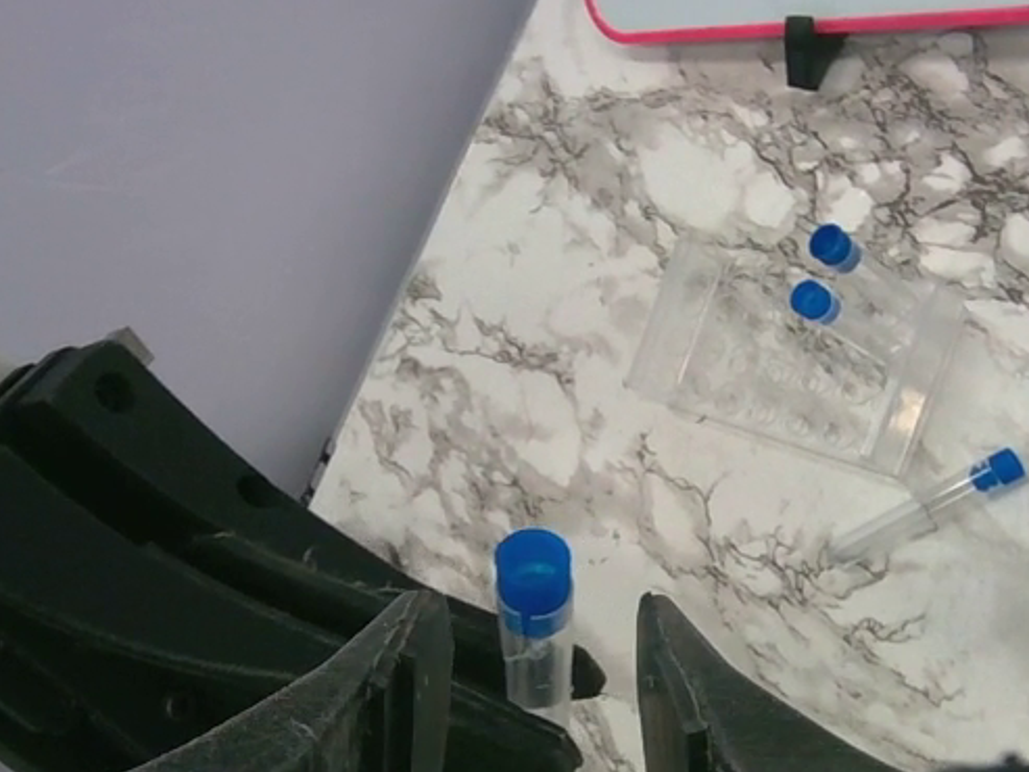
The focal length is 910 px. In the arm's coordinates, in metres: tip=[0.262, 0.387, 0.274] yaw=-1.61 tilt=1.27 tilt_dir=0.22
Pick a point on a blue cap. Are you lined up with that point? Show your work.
Blue cap: pixel (533, 560)
Going straight down, the gripper lands at: (540, 612)
Gap right in the picture: about 0.000 m
Gap up in the picture: about 0.009 m
Picture right, in the arm's axes = (cos(yaw), sin(yaw)) = (cos(-1.61), sin(-1.61)) = (-0.039, -0.999)
Picture up, in the arm's axes = (-sin(yaw), cos(yaw)) = (0.999, -0.039)
Move = gap right * picture right + gap up * picture up = 0.000 * (-0.039, -0.999) + 0.009 * (0.999, -0.039) = (0.009, 0.000) m
Target = tip + move = (0.262, 0.387) + (0.009, 0.000) = (0.271, 0.387) m
Distance to move = sqrt(0.009^2 + 0.000^2) = 0.009 m
Lined up (within 0.02 m)? 0.009 < 0.02, so yes
